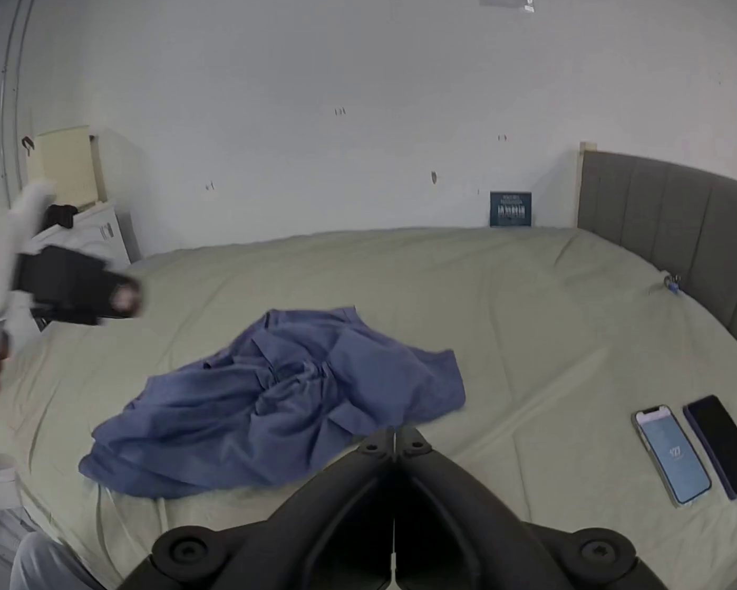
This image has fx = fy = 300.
Q: From the camera, how far is the point at [501, 424] in cm?
A: 30.9
Q: Could you figure out which of the point at [613, 219] and the point at [440, 320] is farther away?
A: point at [613, 219]
Q: distance camera the point at [609, 172]
Report lengths in cm.
A: 69.9
Q: Please report the distance between the lens and the point at [291, 154]. Report lengths in cm.
A: 111.3
Q: Depth reading at the point at [500, 168] in cm?
A: 102.8
Q: is the point at [549, 135] closer than 160 centimetres to the camera
A: yep
Q: For the log: distance between the point at [500, 168] and the point at [549, 135] in cm?
A: 25.5
